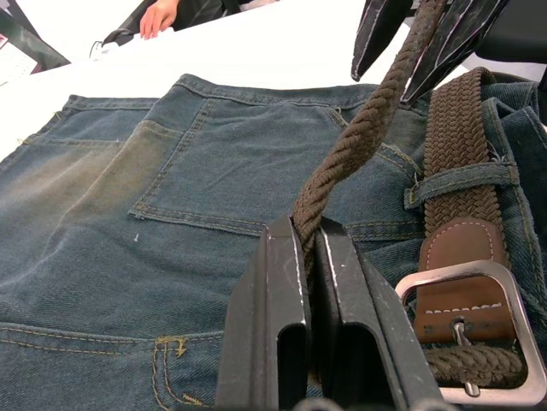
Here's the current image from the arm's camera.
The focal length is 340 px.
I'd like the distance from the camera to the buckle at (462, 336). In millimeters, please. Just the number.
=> 113
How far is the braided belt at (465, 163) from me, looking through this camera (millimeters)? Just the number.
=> 172
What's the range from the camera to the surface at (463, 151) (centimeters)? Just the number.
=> 17.7
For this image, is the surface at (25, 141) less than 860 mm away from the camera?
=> Yep.
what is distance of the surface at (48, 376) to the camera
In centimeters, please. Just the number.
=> 17.1
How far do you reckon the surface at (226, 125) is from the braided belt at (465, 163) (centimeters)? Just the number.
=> 20.6
